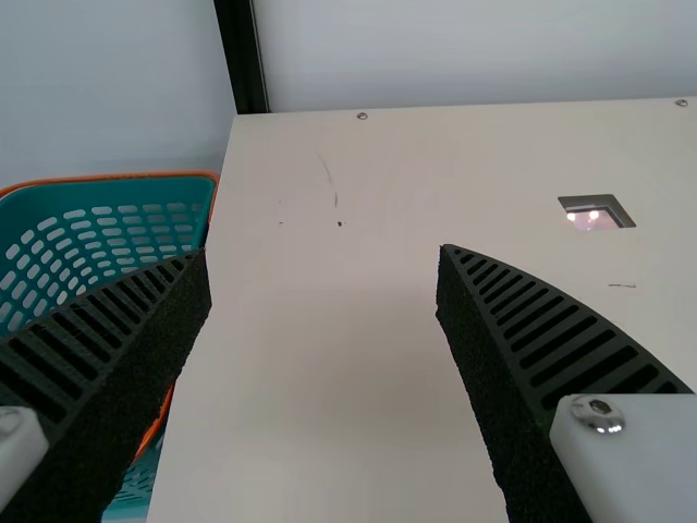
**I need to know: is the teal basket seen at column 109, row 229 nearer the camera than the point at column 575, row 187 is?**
No.

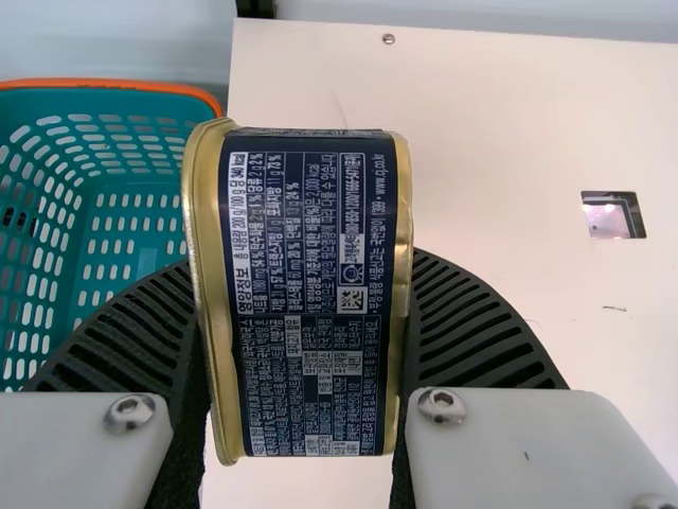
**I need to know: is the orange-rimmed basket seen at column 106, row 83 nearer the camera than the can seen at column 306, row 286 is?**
No.

